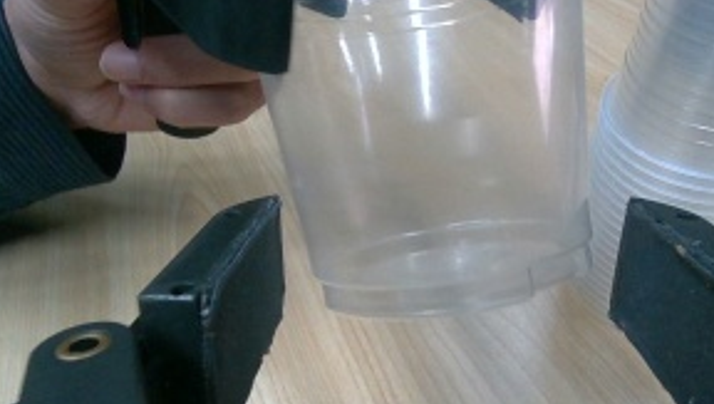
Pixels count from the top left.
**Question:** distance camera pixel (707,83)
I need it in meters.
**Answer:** Looks like 0.147m.

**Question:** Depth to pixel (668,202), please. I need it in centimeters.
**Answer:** Around 17.3cm.

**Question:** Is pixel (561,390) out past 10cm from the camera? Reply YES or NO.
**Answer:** YES.

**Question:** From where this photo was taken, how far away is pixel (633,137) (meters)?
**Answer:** Its depth is about 0.176m.

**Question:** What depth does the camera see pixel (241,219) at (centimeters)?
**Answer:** Maybe 9.6cm.

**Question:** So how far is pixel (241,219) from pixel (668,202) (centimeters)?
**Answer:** Estimated: 14.6cm.

